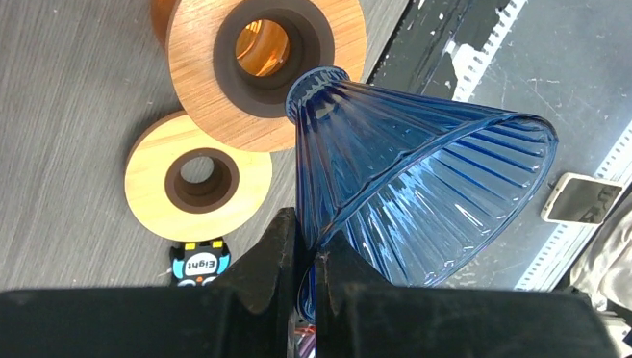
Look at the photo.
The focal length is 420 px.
1. Tell me by how much point (593, 73) is farther from the camera than point (340, 241). I need it in inches.
Point (593, 73) sits 16.8 inches further back.
2. Point (148, 153) or point (418, 141), farther from camera?
The farther one is point (148, 153).
3. Check: point (446, 177) nearer than 3 inches to camera?
nope
4. What's the distance from my viewpoint to point (373, 238)? I need it in inches.
6.4 inches from the camera.
